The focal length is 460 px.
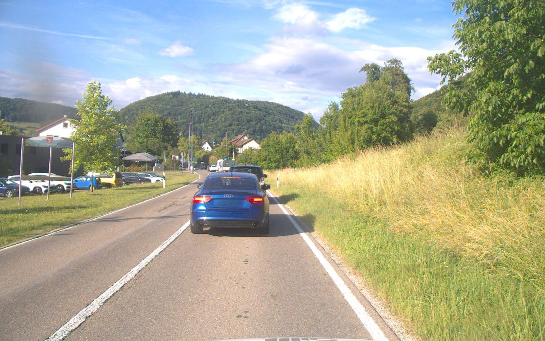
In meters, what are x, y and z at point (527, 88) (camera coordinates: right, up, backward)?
(5.97, 1.80, -10.94)

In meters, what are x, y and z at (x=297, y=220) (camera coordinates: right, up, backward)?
(0.60, -1.48, -13.37)

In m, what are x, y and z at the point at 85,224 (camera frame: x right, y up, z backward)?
(-5.06, -1.43, -12.09)

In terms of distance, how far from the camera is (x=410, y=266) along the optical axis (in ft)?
20.5

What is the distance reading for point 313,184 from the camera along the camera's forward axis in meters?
25.6

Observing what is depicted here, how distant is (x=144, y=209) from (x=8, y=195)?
83.4 ft

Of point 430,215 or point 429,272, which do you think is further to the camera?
point 430,215

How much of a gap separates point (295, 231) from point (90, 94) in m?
27.8

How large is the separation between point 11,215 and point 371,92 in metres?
31.5

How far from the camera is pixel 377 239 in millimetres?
8468

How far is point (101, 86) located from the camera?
1367 inches

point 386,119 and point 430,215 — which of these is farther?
point 386,119

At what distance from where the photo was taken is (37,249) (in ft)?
27.3

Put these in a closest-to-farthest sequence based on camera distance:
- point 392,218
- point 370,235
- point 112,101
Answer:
point 370,235
point 392,218
point 112,101

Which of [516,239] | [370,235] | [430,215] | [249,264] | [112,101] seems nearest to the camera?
[516,239]

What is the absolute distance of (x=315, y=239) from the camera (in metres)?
9.94

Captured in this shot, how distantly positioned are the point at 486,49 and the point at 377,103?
3054 centimetres

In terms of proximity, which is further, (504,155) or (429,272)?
(504,155)

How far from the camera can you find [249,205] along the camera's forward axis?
982cm

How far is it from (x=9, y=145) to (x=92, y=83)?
2562 cm

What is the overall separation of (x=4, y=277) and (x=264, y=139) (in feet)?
223

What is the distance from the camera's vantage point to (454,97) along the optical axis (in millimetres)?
13773

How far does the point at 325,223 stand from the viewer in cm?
1162
